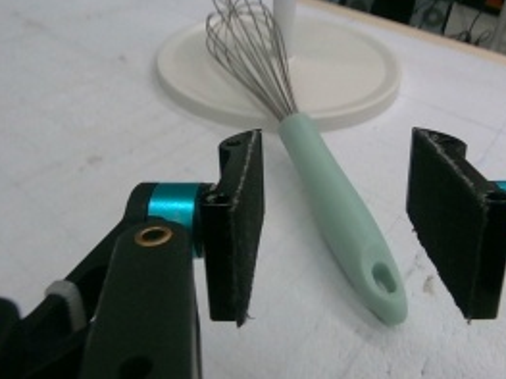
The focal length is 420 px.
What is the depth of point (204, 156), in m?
0.262
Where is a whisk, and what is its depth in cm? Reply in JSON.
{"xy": [245, 37], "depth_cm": 39.1}
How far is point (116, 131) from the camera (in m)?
0.277
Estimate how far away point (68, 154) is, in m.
0.254
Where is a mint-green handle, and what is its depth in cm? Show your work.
Pixel: (349, 229)
Opposite edges: (321, 233), (364, 208)
Size in pixels = √((364 − 321)² + (233 − 208)²) = 50 px
Real size ≈ 2.5 cm
Depth = focal length × real size / size in pixels = 420 × 2.5 / 50 = 21.0 cm
